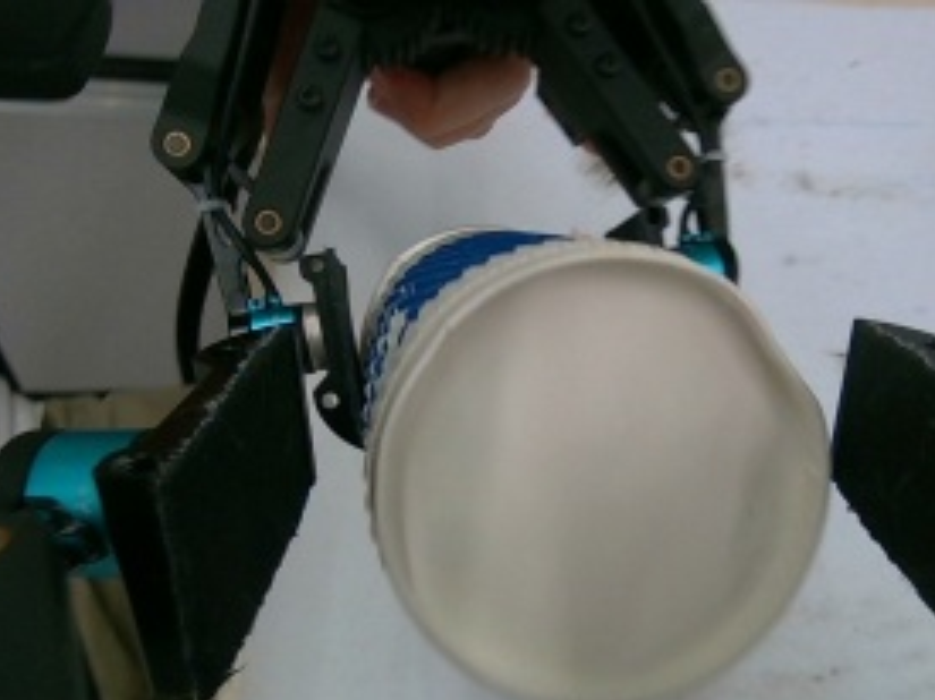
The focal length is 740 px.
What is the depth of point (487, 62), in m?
0.183
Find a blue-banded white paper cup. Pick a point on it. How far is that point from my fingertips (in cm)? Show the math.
Where the fingertips would meet: at (572, 449), depth ~ 11.2 cm
Blue-banded white paper cup: at (596, 436), depth ~ 9.7 cm
Forward = object depth - fingertip depth = 9.7 - 11.2 = -1.5 cm
Right of the fingertips ~ 0.2 cm
Down from the fingertips ~ -0.3 cm
Total distance = sqrt(forward**2 + right**2 + down**2) = sqrt((-1.5)**2 + 0.2**2 + (-0.3)**2) = 1.5 cm
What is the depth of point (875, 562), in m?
0.287
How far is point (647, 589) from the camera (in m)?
0.102
